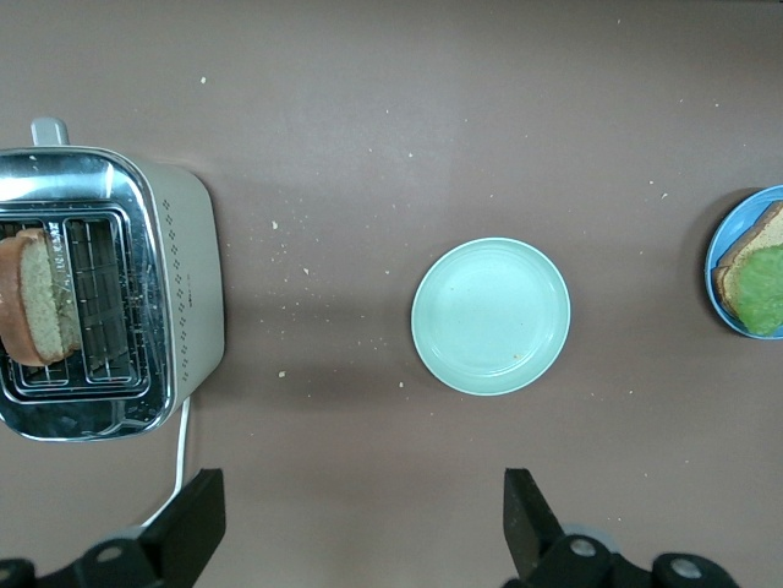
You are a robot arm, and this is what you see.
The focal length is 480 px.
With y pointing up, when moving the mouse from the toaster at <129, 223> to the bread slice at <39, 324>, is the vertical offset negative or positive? negative
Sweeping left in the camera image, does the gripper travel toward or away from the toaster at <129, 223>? toward
